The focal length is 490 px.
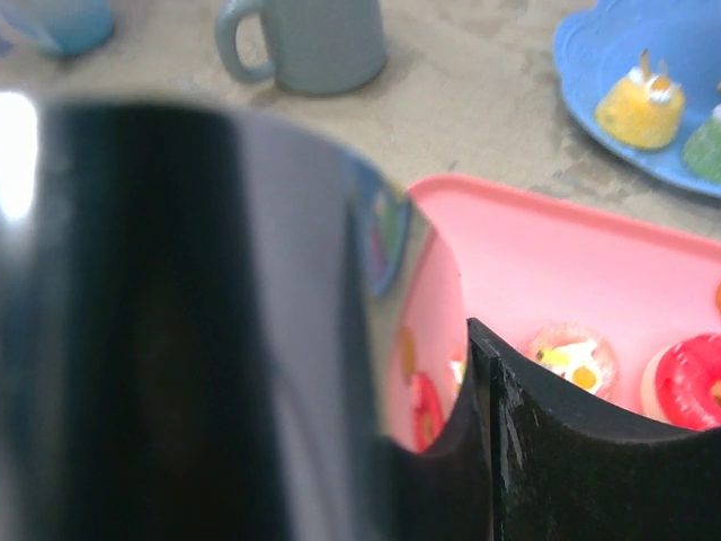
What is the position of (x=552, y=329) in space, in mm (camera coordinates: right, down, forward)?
(95, 29, 237)

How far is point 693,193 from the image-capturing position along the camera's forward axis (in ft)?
1.006

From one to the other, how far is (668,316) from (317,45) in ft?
0.984

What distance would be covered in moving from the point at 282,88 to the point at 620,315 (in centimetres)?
31.6

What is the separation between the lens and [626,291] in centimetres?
27.1

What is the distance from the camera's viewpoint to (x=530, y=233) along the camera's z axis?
0.302 meters

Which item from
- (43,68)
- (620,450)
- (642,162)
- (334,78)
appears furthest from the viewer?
(43,68)

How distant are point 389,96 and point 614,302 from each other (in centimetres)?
23.7

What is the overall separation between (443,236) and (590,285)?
9.2 cm

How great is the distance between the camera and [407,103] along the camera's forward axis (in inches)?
15.35

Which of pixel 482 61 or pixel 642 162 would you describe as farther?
pixel 482 61

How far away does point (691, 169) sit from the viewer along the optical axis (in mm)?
307

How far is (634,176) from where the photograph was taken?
12.60 inches

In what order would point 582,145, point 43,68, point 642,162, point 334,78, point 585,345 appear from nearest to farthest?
point 585,345 < point 642,162 < point 582,145 < point 334,78 < point 43,68

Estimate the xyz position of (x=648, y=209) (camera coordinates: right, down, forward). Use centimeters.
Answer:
(18.4, -3.9, 30.5)

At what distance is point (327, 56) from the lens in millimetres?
377

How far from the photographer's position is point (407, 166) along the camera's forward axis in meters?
0.351

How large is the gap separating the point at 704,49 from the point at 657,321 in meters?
0.261

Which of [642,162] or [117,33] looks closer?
[642,162]

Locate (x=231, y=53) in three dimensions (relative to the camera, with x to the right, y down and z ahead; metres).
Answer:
(-0.096, -0.162, 0.371)

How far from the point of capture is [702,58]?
372mm

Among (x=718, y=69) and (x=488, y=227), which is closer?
(x=488, y=227)

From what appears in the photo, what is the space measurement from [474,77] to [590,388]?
282 mm
